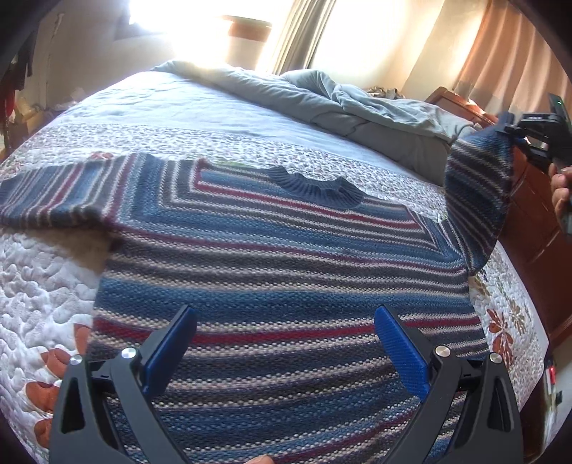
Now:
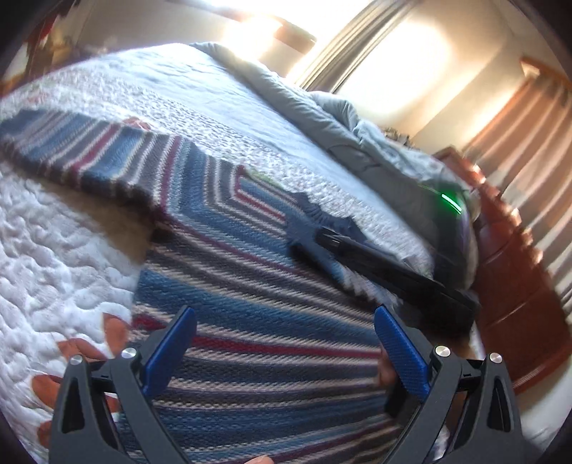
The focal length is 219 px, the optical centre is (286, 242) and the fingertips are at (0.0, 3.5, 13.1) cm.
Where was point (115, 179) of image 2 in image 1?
[73, 208]
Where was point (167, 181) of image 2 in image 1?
[120, 195]
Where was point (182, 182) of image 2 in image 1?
[136, 191]
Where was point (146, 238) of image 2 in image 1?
[107, 251]
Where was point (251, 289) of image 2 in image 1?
[205, 276]
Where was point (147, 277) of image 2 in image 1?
[103, 284]
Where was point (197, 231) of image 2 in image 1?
[148, 231]
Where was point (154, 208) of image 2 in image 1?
[103, 221]
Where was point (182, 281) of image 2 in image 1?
[133, 281]
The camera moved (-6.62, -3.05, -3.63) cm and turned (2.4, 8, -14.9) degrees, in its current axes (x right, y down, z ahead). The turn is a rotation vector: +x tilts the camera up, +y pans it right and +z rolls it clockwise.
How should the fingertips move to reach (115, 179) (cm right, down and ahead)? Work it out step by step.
In image 1: (73, 208)
Lens distortion: too large to triangulate
Depth ≈ 16.1 cm
Right of the camera ≈ -16.9 cm
Down from the camera ≈ -6.3 cm
From the fingertips = (right, down, depth) - fingertips = (-16.9, -6.3, 16.1) - (0.0, 3.5, 13.1) = (-16.9, -9.8, 3.0) cm
Between the fingers? no
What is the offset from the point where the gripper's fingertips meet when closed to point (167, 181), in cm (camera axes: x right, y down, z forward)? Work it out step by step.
In image 1: (120, 195)
Lens distortion: too large to triangulate
Depth ≈ 20.8 cm
Right of the camera ≈ -13.1 cm
Down from the camera ≈ -6.7 cm
From the fingertips = (right, down, depth) - fingertips = (-13.1, -6.7, 20.8) - (0.0, 3.5, 13.1) = (-13.1, -10.2, 7.7) cm
Between the fingers? no
